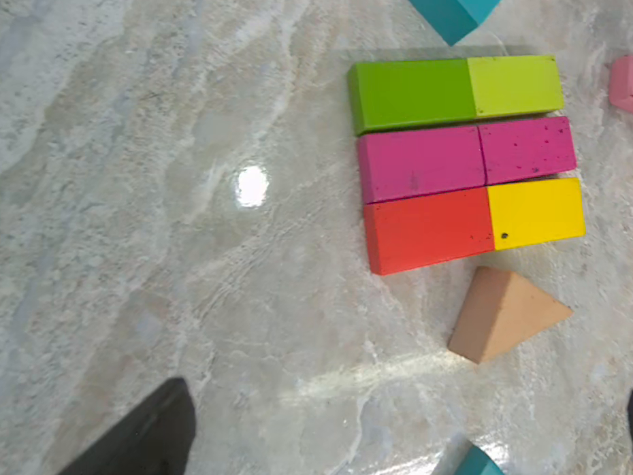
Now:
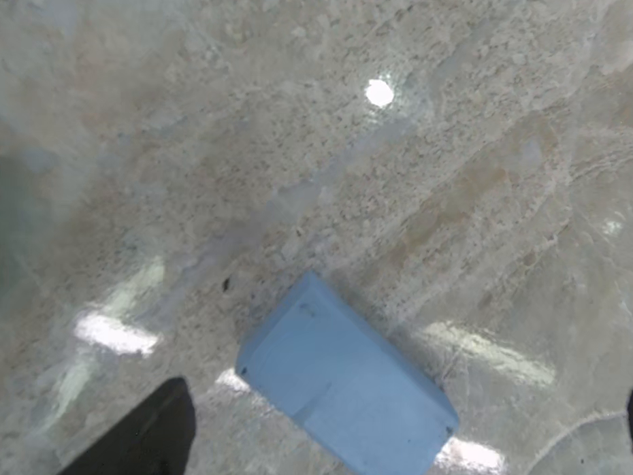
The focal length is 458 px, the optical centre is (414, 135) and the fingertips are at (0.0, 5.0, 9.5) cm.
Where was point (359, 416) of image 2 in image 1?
out of view
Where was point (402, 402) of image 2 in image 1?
out of view
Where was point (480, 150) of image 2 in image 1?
[95, 354]
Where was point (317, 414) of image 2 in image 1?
out of view
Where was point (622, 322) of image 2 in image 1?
[306, 395]
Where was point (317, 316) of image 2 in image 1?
out of view
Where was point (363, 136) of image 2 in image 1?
out of view
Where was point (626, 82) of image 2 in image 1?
[213, 217]
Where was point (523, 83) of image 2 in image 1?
[110, 277]
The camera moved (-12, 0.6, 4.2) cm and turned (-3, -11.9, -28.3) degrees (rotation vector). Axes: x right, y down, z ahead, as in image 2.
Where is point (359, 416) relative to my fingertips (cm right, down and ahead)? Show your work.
Match in image 1: out of view, so can't triangulate
Estimated depth ≈ 12.6 cm
Right of the camera ≈ -1.5 cm
Down from the camera ≈ 7.2 cm
Offset = (right, down, depth) − fingertips = (-1.5, 7.2, 12.6) − (0.0, 5.0, 9.5) = (-1.5, 2.2, 3.1) cm
Would closing now pinch that exact spot? no
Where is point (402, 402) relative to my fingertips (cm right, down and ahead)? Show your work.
Match in image 1: out of view, so can't triangulate
Estimated depth ≈ 12.9 cm
Right of the camera ≈ -0.3 cm
Down from the camera ≈ 7.0 cm
Offset = (right, down, depth) − fingertips = (-0.3, 7.0, 12.9) − (0.0, 5.0, 9.5) = (-0.3, 2.0, 3.4) cm
Would closing now pinch that exact spot? no
